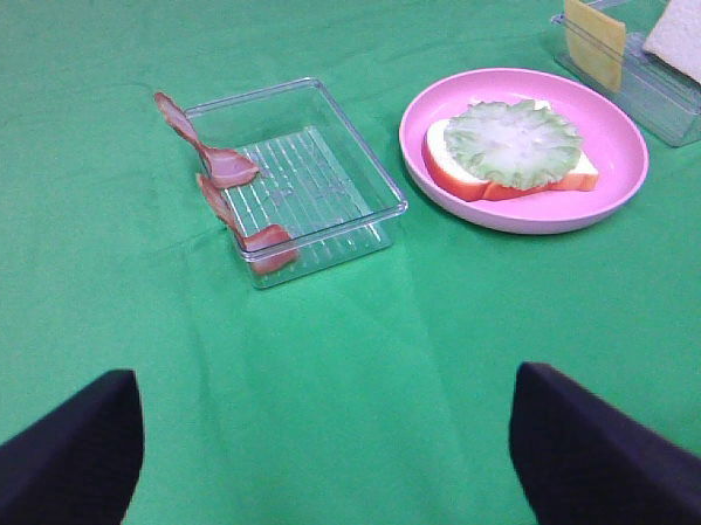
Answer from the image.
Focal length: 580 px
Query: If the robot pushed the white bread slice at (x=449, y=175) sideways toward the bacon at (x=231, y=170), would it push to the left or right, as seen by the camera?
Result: left
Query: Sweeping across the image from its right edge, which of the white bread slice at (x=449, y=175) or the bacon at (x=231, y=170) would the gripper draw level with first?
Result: the white bread slice
